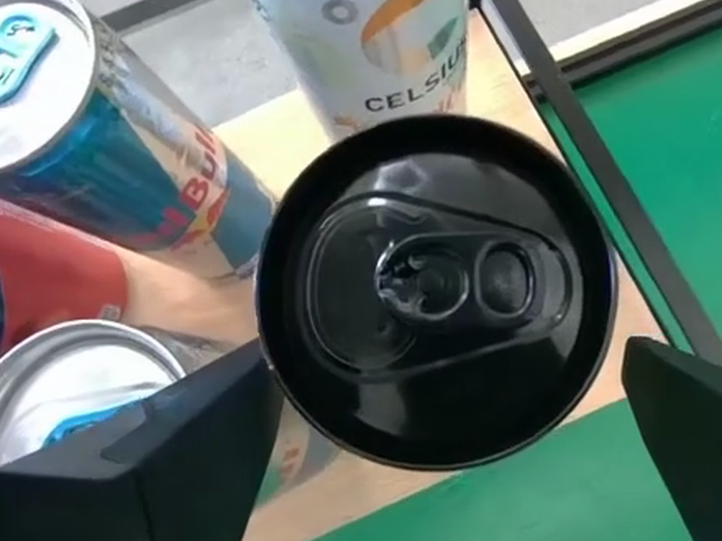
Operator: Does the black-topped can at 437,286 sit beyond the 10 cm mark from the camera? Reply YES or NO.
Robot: NO
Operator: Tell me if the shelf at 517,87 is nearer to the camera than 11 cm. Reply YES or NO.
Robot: NO
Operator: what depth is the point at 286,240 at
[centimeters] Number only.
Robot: 9.6
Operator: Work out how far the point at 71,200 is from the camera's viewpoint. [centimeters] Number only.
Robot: 14.4
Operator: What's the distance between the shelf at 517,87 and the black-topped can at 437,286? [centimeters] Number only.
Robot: 19.7
